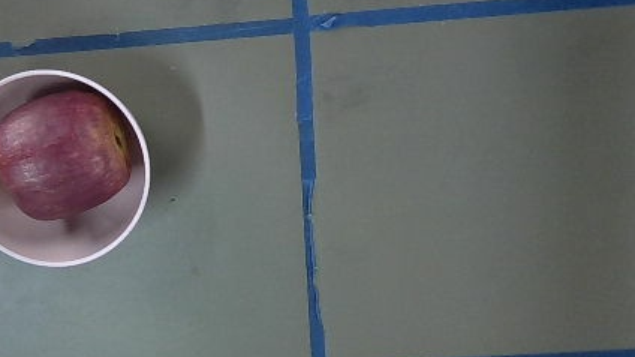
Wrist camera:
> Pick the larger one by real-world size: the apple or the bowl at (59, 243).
bowl
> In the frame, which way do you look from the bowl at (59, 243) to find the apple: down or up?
up
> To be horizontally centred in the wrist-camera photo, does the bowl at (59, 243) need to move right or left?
right
